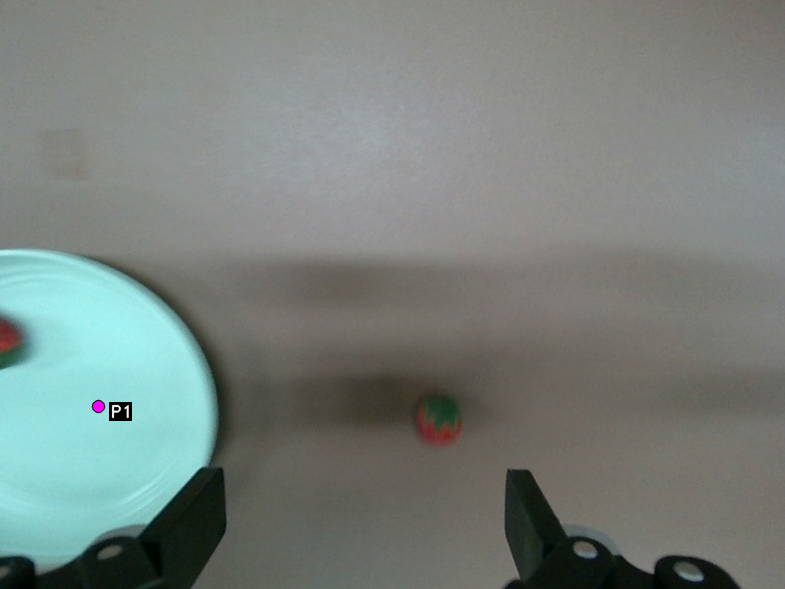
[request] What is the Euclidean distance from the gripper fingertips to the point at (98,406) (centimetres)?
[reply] Estimated at 22.5 cm.
